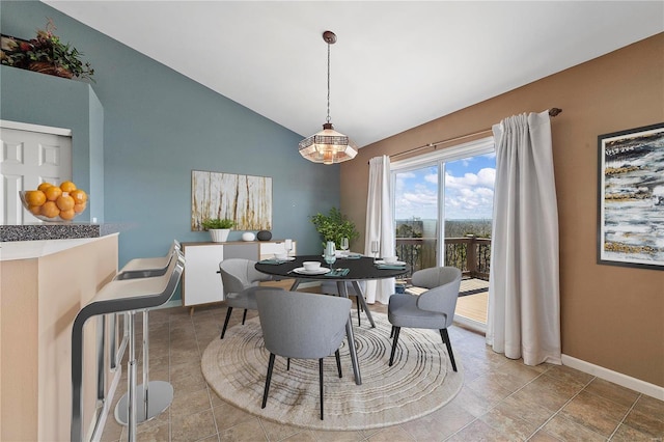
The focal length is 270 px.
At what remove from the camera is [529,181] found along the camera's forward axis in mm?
2385

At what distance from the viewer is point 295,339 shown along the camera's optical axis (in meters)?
1.61

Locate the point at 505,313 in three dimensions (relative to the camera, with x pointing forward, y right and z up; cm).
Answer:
(243, 159, -85)

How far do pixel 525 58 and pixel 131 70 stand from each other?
4.44m

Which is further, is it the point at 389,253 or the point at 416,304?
the point at 389,253

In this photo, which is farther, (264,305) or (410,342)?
(410,342)

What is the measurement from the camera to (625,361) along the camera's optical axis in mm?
1962

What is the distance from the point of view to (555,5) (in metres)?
1.76

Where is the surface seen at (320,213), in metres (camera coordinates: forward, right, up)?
(4.97, -0.22, 0.15)

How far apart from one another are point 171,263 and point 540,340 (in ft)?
9.63

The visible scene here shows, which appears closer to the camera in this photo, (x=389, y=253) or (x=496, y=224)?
(x=496, y=224)

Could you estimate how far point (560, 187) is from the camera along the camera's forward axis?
2.30m

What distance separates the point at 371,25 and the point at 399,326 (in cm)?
249

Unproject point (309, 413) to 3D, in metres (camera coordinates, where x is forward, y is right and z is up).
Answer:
(1.64, -0.14, -1.19)

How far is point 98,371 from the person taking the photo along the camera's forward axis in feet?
5.36

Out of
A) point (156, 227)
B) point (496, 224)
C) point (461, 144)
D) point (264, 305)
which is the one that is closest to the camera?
point (264, 305)

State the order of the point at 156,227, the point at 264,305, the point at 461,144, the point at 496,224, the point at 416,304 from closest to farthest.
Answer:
1. the point at 264,305
2. the point at 416,304
3. the point at 496,224
4. the point at 461,144
5. the point at 156,227

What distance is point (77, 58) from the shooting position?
3.09 m

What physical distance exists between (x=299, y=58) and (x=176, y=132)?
2.11 m

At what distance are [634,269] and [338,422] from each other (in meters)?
2.34

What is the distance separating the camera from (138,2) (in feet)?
8.59

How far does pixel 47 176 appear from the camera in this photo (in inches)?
104

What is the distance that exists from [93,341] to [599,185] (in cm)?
367
